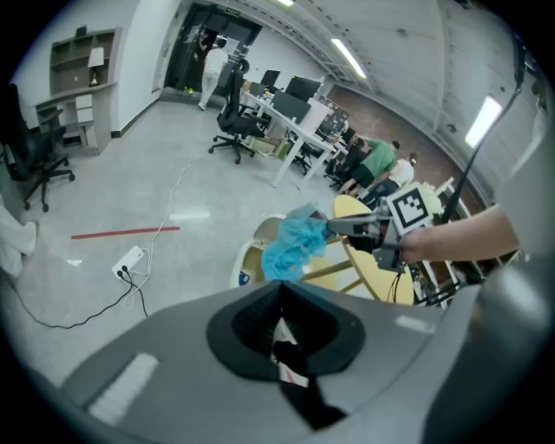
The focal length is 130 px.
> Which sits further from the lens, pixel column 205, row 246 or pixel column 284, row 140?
Pixel column 284, row 140
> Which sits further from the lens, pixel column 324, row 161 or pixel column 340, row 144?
Pixel column 324, row 161
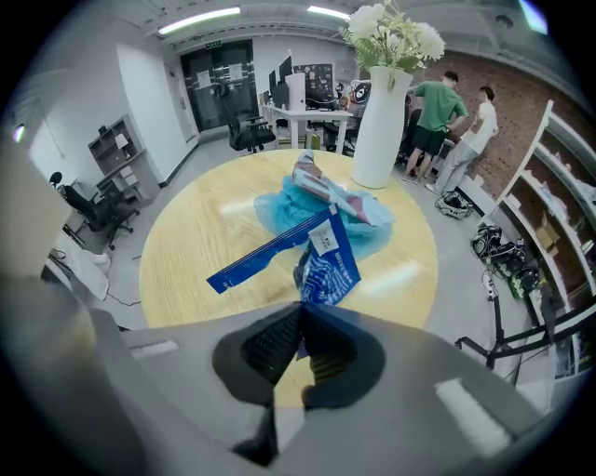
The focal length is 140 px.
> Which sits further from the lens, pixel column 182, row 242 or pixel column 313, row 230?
Pixel column 182, row 242
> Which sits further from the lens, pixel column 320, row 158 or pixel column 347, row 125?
Pixel column 347, row 125
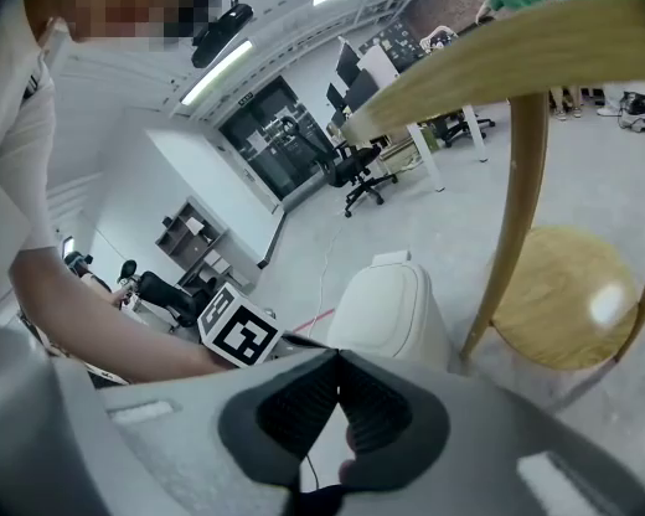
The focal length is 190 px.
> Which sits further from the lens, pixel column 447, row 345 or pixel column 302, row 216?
Pixel column 302, row 216
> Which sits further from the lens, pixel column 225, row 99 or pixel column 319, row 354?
Pixel column 225, row 99
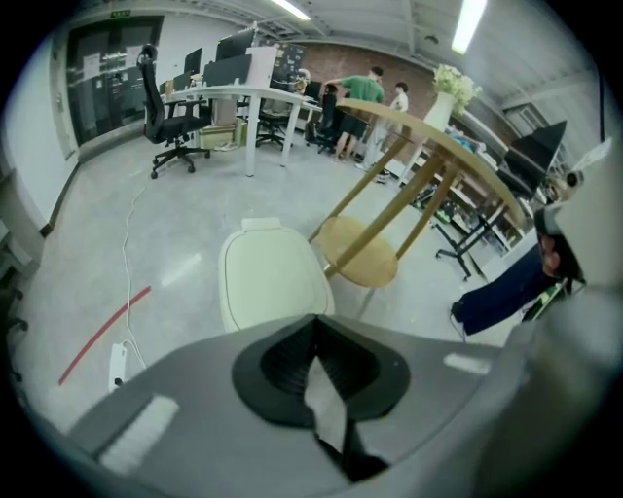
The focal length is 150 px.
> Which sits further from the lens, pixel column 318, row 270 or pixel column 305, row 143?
Pixel column 305, row 143
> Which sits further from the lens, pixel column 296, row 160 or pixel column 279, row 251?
Pixel column 296, row 160
